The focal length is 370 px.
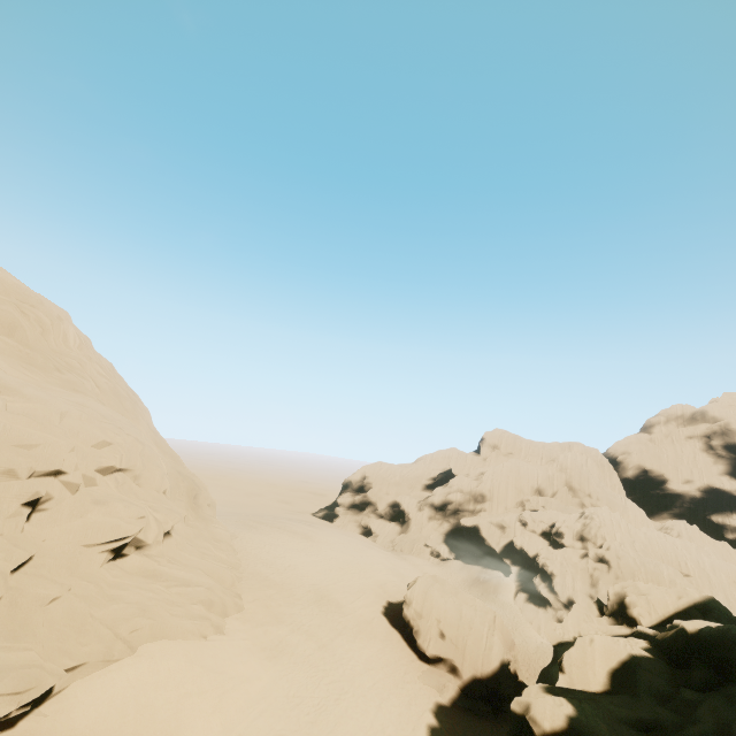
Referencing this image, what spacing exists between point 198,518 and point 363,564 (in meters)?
20.6

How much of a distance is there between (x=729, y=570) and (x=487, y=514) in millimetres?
34731

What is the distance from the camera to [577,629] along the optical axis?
70.8 ft

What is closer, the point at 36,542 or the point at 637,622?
the point at 36,542

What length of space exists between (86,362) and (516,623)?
48312 millimetres

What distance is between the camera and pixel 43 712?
1293 centimetres

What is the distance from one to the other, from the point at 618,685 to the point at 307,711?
17.7m

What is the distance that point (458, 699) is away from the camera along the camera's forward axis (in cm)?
2530

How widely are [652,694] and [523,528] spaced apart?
54.1 m

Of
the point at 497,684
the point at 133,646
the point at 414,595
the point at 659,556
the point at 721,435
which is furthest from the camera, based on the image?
the point at 721,435

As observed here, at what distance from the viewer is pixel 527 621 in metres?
41.3

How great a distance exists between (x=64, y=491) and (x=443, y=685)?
2692 cm

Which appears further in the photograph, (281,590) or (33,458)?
(281,590)

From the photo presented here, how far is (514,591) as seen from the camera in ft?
156

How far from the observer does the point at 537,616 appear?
136ft

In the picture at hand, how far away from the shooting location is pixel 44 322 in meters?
23.9

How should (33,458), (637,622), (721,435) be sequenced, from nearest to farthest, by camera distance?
(33,458) < (637,622) < (721,435)

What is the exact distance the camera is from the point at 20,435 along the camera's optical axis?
48.3 feet

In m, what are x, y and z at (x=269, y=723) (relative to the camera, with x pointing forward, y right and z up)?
(18.75, -5.01, -18.13)

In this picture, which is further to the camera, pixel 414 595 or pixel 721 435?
pixel 721 435

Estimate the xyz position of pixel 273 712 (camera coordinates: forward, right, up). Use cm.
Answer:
(1941, -500, -1816)

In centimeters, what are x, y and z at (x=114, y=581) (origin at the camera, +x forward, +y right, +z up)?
(1805, -1244, -1046)

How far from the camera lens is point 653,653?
10.9 metres
